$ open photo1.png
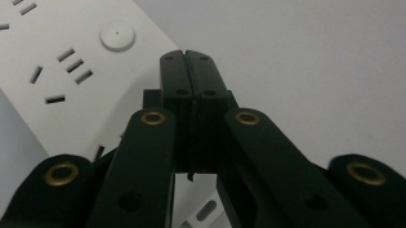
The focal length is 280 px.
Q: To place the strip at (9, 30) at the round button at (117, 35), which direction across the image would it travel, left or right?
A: right
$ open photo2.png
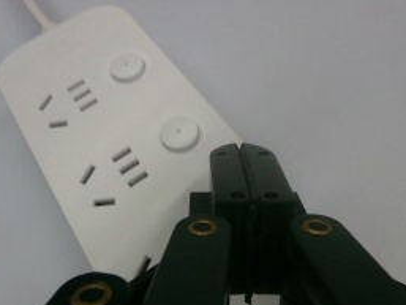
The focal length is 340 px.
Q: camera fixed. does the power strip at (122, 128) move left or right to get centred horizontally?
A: right
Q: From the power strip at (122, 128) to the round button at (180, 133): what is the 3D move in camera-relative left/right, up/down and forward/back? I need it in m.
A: right by 0.023 m / down by 0.003 m / back by 0.007 m
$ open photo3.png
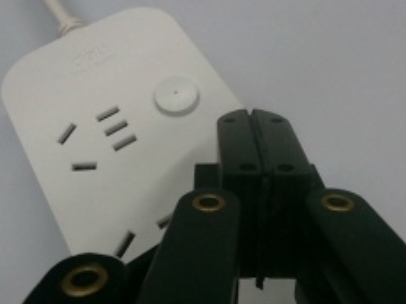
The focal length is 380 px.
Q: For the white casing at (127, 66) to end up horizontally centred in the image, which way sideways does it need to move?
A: right
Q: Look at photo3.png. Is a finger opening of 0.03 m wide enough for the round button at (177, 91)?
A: yes
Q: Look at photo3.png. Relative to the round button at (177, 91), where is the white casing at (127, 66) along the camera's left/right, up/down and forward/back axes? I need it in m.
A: left by 0.018 m / up by 0.010 m / forward by 0.006 m
